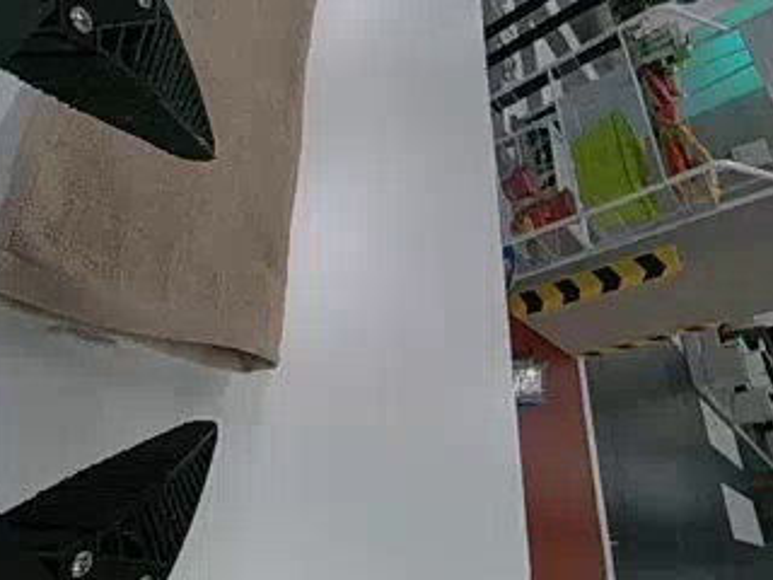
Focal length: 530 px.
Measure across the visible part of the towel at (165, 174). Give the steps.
Real size: about 17.3 cm
Endpoints: (19, 160), (293, 188)
Size in pixels = sqrt((293 - 19)^2 + (188 - 160)^2) = 275 px
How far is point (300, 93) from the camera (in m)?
0.446
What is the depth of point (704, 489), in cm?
486.8
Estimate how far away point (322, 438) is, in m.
0.373
